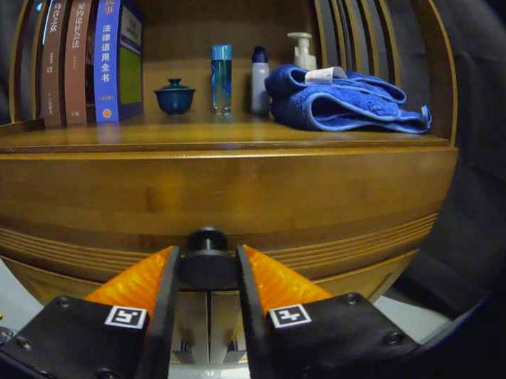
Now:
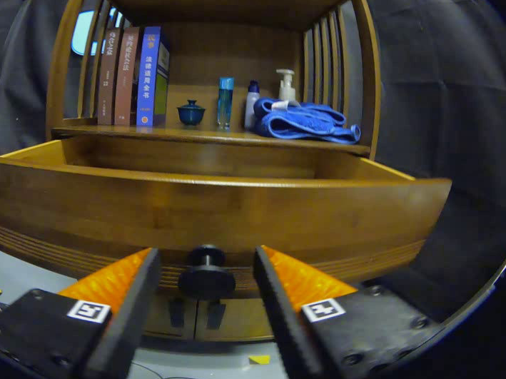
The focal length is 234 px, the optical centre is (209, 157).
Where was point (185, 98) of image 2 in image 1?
[166, 78]
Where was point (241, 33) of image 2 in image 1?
out of view
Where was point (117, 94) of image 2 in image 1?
[66, 82]
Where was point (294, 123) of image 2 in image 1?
[348, 105]
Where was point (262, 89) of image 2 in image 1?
[271, 59]
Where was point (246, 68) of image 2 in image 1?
[246, 34]
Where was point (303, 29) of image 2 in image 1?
out of view
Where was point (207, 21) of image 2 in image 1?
out of view
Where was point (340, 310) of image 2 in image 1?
on the gripper
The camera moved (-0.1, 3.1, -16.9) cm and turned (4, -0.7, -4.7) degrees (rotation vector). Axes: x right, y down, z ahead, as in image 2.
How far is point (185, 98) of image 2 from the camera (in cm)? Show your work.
Match in image 1: (166, 78)
Lens distortion: too large to triangulate
Estimated depth: about 64.8 cm
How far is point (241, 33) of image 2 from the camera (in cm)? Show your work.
Match in image 1: out of view, so can't triangulate
Estimated depth: about 60.7 cm
